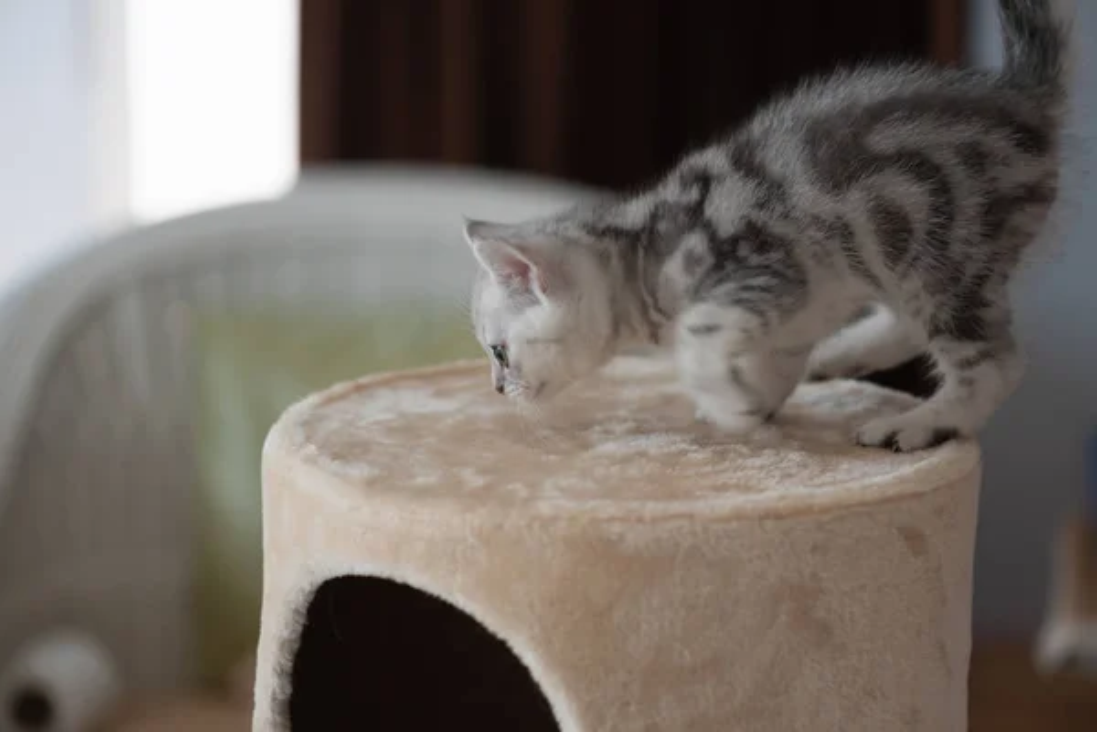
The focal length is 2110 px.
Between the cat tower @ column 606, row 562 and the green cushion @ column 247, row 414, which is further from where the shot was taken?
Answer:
My answer is the green cushion.
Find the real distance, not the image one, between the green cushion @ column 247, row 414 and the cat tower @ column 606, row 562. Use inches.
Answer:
Around 30.9 inches.
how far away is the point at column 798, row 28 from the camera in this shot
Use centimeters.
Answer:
Roughly 175.8 centimeters.
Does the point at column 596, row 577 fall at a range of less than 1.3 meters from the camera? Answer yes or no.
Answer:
Yes
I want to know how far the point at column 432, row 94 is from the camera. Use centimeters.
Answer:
Depth: 180.1 centimeters.
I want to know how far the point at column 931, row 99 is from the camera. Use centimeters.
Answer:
It's 96.1 centimeters away.
